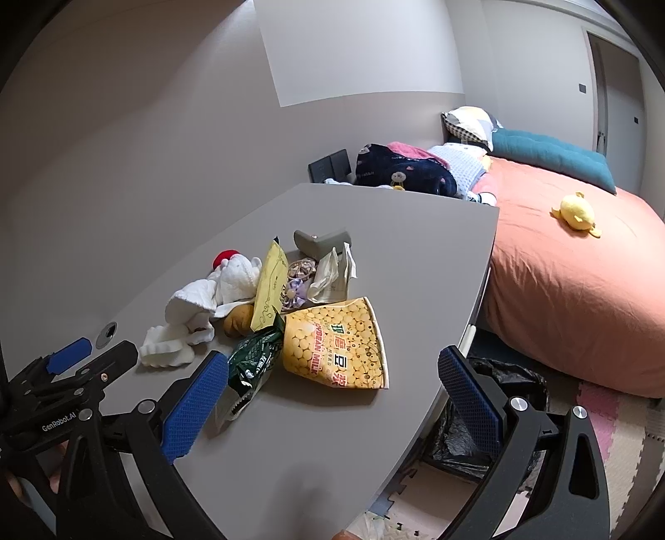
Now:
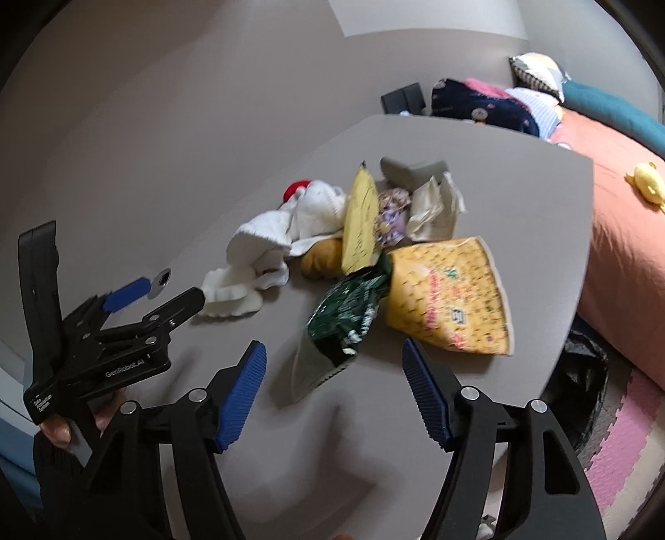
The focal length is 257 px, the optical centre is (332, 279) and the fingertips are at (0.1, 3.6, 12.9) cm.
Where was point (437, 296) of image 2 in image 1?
[321, 346]
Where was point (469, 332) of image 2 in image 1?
[349, 373]
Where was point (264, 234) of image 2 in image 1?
[193, 300]
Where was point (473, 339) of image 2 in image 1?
[353, 378]
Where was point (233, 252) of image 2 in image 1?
[170, 313]
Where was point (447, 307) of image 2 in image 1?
[330, 354]
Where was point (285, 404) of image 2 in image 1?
[213, 436]
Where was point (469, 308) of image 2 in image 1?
[351, 354]
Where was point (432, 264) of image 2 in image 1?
[322, 322]
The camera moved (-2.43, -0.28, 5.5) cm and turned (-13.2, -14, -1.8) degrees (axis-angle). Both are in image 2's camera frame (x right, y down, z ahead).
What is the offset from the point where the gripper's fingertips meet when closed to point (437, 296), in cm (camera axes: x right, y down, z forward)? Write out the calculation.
In image 1: (321, 346)
Lens distortion: too large to triangulate
Estimated depth ≈ 14.5 cm
Right of the camera ≈ 6.3 cm
Down from the camera ≈ 1.0 cm
Offset = (right, down, depth) - fingertips = (6.3, 1.0, 14.5) - (0.1, 3.6, 12.9) = (6.2, -2.6, 1.6) cm
Between the fingers? no
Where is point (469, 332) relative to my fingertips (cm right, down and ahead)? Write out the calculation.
In image 1: (349, 373)
Lens distortion: too large to triangulate
Estimated depth ≈ 13.7 cm
Right of the camera ≈ 8.2 cm
Down from the camera ≈ 3.2 cm
Offset = (right, down, depth) - fingertips = (8.2, 3.2, 13.7) - (0.1, 3.6, 12.9) = (8.1, -0.4, 0.8) cm
Between the fingers? no
